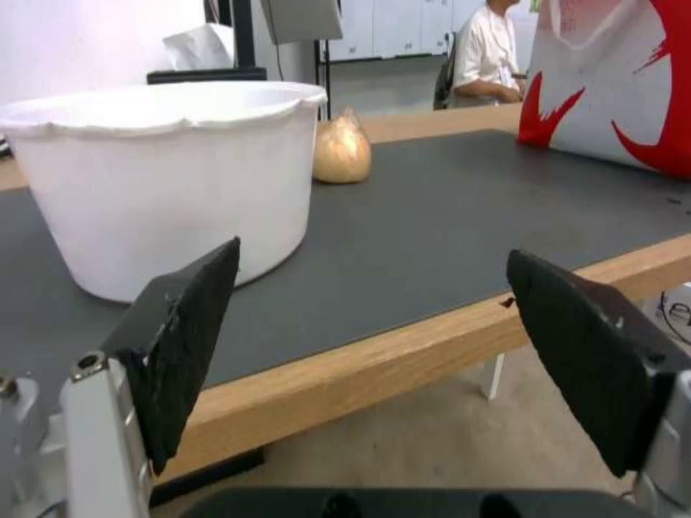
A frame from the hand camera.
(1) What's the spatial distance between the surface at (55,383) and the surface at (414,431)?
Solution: Approximately 1126mm
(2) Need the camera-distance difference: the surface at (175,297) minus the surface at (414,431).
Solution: Approximately -1078mm
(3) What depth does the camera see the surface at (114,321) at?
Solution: Approximately 230mm
